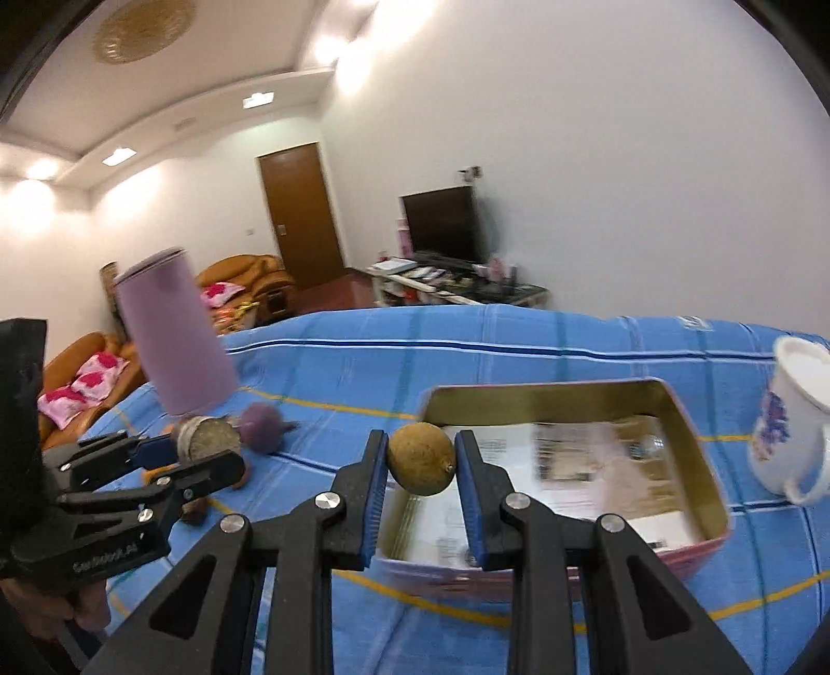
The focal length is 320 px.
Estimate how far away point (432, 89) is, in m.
1.50
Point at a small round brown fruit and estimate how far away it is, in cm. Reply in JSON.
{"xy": [422, 459], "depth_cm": 10.5}
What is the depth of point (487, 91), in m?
1.19
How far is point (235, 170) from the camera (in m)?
3.23
